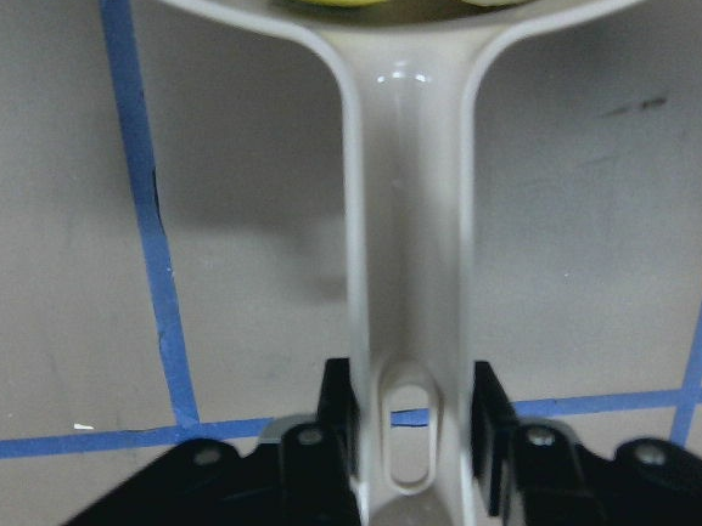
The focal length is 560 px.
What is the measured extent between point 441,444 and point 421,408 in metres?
0.067

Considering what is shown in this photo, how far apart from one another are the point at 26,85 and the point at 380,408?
16.5 centimetres

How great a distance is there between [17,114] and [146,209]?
53 mm

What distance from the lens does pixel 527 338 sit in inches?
9.55

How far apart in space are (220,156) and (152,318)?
7.1 centimetres

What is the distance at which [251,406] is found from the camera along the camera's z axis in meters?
0.241

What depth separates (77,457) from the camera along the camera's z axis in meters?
0.240

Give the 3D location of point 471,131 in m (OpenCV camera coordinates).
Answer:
(0.030, -0.033, 0.142)

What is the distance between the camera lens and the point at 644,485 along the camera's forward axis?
0.321 ft

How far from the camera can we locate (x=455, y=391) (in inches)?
5.70

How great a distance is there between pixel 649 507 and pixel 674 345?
17.9 centimetres

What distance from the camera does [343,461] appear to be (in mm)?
100

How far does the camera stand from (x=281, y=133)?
0.690 ft

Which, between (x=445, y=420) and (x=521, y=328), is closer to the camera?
(x=445, y=420)

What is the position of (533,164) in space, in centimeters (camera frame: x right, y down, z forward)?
(7.2, -3.9, 22.2)

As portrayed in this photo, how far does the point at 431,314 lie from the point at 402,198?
0.032 m

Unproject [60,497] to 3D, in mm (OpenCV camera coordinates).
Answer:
(-126, 102, 245)

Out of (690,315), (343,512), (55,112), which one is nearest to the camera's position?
(343,512)

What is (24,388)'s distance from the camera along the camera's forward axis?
23.0 cm

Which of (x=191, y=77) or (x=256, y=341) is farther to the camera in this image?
(x=256, y=341)

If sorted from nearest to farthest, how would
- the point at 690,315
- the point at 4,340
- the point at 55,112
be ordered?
1. the point at 55,112
2. the point at 4,340
3. the point at 690,315

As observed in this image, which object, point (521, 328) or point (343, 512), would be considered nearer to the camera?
point (343, 512)

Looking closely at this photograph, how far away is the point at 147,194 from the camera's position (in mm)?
213
